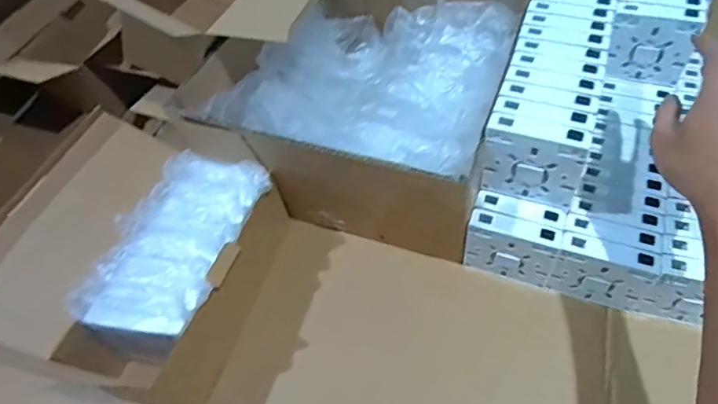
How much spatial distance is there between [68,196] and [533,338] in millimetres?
441

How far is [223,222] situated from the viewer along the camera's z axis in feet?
1.552

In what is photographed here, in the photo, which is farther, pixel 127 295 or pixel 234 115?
pixel 234 115

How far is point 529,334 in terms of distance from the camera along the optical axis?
17.73 inches

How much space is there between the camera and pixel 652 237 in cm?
42.1

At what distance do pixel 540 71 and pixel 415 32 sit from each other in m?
0.262

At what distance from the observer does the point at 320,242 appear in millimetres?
557

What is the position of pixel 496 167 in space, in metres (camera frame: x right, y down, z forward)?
(0.129, -0.032, 0.443)

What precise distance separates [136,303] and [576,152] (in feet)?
1.255

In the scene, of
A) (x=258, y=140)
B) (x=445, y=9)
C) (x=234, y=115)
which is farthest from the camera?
(x=445, y=9)

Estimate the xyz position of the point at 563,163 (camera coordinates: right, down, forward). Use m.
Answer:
(0.176, -0.033, 0.402)

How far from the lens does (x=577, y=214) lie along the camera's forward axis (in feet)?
1.460

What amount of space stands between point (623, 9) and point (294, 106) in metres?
0.359

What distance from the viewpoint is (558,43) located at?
45.2cm

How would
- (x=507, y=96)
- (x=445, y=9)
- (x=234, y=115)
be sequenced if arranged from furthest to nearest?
1. (x=445, y=9)
2. (x=234, y=115)
3. (x=507, y=96)

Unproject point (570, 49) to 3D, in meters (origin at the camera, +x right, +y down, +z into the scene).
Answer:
(0.204, -0.147, 0.443)

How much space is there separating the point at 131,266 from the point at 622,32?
52.7 centimetres

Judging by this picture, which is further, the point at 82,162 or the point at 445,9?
the point at 445,9

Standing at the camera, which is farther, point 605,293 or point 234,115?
point 234,115

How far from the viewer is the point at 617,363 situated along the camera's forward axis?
0.445 meters

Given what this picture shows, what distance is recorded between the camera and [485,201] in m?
0.470

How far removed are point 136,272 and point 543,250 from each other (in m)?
0.358

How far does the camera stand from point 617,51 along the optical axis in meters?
0.502
